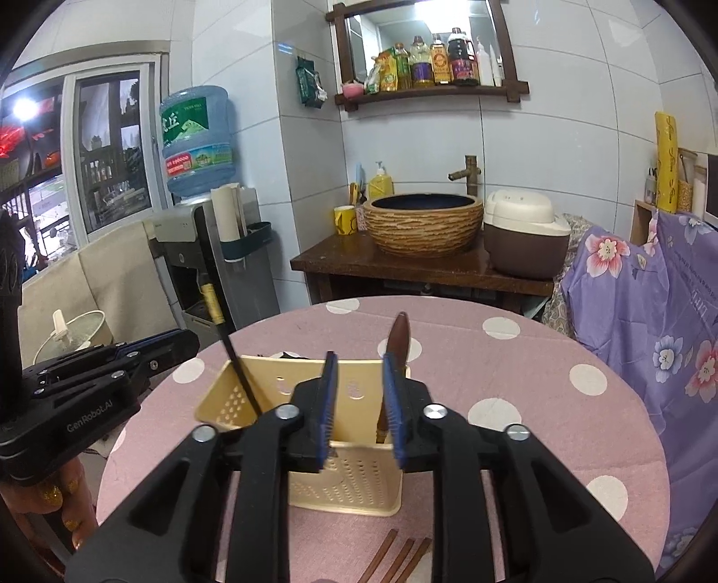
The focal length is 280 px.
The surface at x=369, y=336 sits 47.3 centimeters from the camera.
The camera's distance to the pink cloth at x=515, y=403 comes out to 29.5 centimeters.
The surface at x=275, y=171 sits 83.8 centimeters from the camera.
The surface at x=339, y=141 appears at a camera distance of 106.3 centimeters.
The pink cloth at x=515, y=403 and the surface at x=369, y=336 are 26.7 centimeters apart.
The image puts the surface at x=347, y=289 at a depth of 95.1 centimeters.
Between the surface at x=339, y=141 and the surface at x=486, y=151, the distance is 60.7 centimeters.
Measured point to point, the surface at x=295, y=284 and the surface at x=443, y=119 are 86.1 centimeters apart.
